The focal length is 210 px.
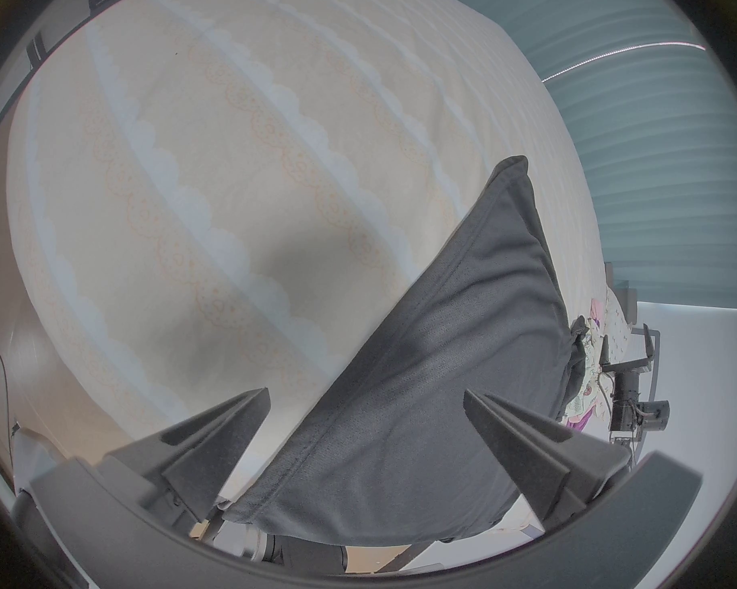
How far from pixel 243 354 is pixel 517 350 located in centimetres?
24.8

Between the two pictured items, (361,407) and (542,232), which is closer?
(361,407)

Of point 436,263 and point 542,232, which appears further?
point 542,232

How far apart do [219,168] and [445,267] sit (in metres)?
0.15

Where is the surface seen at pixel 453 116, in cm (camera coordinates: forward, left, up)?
(15.2, -8.2, 16.8)

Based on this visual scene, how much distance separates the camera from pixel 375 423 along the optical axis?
0.12 metres

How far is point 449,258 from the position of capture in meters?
0.14

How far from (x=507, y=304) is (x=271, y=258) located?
20.0cm

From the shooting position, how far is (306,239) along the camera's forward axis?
0.335 feet

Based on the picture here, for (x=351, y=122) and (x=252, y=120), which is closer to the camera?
(x=252, y=120)

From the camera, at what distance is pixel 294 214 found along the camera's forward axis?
9.8 cm

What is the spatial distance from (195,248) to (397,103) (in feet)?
0.55

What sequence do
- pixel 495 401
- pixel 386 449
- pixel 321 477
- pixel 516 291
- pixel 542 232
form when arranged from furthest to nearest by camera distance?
pixel 542 232
pixel 516 291
pixel 386 449
pixel 321 477
pixel 495 401

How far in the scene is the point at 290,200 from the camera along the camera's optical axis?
0.10 meters

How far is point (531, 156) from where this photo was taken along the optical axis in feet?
0.78

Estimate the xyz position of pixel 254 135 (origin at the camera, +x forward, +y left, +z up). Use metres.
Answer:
(0.084, 0.060, 0.084)

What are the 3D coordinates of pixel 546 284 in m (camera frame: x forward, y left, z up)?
(0.226, -0.234, 0.012)

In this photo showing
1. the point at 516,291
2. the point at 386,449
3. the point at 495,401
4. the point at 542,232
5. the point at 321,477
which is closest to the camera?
the point at 495,401

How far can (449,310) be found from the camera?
14.2 cm

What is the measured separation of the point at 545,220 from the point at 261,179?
0.36 meters

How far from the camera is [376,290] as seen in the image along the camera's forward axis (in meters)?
0.12

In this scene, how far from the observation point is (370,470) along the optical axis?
0.394ft

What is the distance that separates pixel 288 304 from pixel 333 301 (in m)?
0.02
